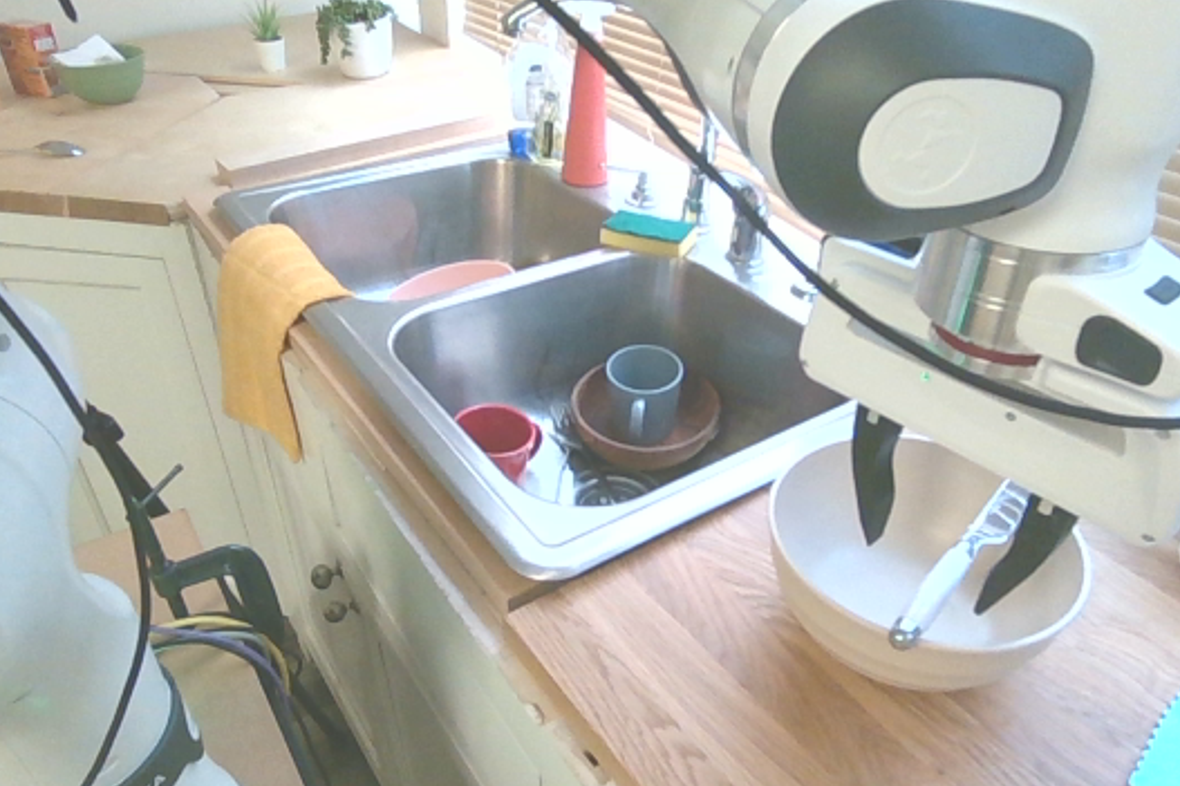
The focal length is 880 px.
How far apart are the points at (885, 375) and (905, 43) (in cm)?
20.7
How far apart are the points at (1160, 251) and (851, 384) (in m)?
0.152
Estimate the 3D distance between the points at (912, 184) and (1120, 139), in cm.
8.4
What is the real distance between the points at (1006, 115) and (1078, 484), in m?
0.187
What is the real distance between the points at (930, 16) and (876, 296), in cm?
17.7
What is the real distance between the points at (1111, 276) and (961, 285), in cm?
5.4
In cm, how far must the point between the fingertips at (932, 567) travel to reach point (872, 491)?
5.6
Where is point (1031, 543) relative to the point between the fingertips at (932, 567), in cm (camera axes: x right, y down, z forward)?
2.0, -2.4, -7.0
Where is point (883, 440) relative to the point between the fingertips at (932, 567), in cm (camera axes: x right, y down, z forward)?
-3.6, -7.4, -2.3
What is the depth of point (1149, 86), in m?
0.307
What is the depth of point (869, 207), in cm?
30.9
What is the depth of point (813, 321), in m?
0.478
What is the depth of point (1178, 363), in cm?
33.1
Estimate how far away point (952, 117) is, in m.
0.292
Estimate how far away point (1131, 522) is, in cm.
38.4
